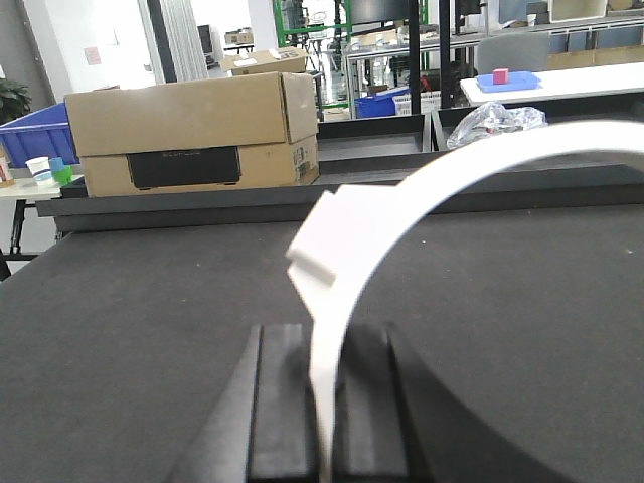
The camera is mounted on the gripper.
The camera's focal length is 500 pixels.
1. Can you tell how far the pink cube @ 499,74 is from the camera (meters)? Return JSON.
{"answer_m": 2.084}
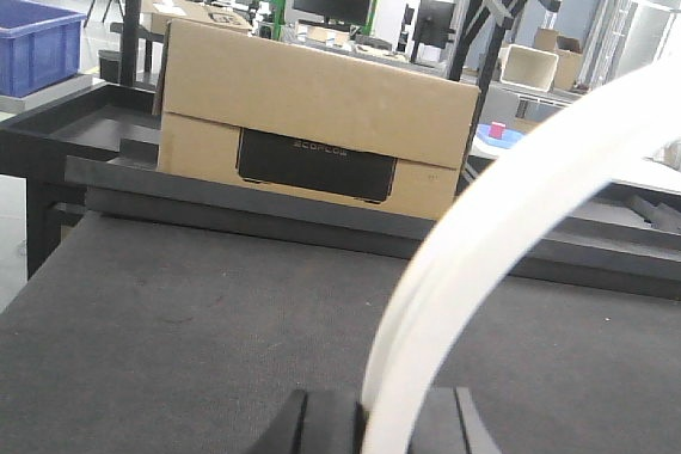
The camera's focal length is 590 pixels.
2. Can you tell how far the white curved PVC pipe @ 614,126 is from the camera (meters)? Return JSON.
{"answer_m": 0.080}
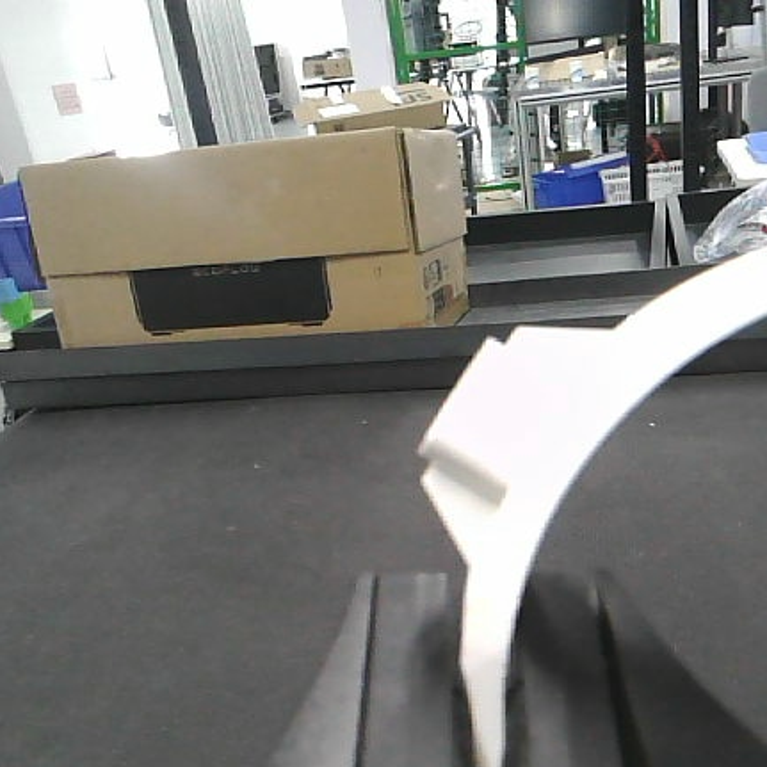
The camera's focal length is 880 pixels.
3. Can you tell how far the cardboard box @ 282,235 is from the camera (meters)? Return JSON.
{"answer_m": 0.982}
